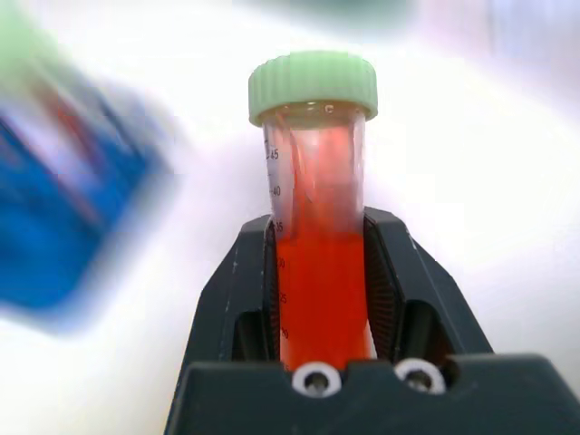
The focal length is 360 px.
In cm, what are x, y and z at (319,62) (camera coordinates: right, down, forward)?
(0.7, -3.3, 7.6)

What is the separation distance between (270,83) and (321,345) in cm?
6.1

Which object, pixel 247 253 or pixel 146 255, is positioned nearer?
pixel 247 253

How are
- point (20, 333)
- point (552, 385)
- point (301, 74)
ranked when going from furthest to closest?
point (20, 333) > point (301, 74) > point (552, 385)

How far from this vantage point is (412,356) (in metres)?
0.07

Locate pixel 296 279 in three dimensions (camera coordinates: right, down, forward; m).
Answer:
(0.002, 0.015, 0.086)

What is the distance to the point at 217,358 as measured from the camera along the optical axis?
5.8 cm

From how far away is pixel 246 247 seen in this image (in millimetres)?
80

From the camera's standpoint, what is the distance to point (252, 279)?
0.229ft

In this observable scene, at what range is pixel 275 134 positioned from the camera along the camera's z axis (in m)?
0.08

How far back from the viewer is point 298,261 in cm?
8.5

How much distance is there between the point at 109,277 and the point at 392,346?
18.1 centimetres

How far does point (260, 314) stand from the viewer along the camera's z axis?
0.210 ft

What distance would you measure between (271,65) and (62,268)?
0.18 metres

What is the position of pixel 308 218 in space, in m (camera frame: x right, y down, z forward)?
(0.005, 0.000, 0.083)

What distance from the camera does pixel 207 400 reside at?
0.05 m

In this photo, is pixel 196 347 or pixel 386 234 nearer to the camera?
pixel 196 347

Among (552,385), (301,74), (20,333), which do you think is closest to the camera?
(552,385)

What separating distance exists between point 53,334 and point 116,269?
0.146ft

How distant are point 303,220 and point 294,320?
24 mm

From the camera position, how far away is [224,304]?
0.07m

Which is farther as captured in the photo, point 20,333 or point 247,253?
point 20,333

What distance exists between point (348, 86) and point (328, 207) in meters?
0.03
